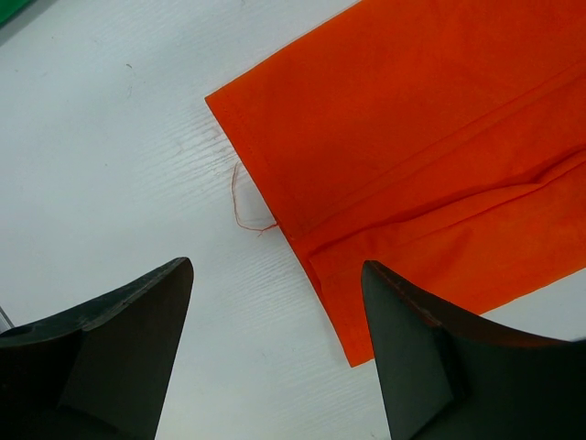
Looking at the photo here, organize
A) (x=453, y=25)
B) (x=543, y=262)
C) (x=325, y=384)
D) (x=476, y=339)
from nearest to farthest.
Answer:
1. (x=476, y=339)
2. (x=453, y=25)
3. (x=543, y=262)
4. (x=325, y=384)

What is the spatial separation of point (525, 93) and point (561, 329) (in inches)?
7.59

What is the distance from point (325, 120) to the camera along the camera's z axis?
0.836ft

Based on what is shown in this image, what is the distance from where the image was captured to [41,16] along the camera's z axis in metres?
0.250

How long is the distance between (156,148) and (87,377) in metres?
0.220

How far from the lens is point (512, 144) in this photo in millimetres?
258

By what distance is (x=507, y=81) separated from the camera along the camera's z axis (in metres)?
0.246

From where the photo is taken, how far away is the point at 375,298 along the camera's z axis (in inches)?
4.93

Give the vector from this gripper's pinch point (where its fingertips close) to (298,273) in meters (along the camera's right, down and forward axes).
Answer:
(0.013, 0.021, 0.136)

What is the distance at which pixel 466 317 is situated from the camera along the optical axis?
3.35 inches

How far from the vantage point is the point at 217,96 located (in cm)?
25.7

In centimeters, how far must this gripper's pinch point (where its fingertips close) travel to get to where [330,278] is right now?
13.2

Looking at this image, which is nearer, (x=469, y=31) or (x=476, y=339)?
(x=476, y=339)

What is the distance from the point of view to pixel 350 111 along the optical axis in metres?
0.253

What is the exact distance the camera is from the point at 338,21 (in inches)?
9.62

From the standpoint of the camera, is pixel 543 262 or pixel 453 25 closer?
pixel 453 25

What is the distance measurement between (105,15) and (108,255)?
176mm

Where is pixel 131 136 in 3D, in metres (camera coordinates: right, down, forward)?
(-0.118, -0.067, 0.266)

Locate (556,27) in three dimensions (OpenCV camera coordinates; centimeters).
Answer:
(18.1, -13.4, 24.0)

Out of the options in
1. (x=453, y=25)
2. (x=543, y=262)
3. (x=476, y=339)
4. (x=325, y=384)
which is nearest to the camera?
(x=476, y=339)

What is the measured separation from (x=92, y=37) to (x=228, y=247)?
17.9 centimetres

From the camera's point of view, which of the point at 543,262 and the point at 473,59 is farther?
the point at 543,262

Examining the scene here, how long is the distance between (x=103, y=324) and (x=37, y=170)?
0.827 feet

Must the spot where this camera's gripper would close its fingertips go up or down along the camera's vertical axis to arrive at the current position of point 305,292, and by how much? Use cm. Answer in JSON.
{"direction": "down", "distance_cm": 3.7}

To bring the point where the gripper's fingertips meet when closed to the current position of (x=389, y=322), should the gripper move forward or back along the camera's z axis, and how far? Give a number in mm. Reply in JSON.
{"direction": "back", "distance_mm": 41}

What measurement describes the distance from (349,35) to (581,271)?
0.257 metres

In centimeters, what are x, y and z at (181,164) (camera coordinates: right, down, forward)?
(-8.1, -4.6, 26.9)
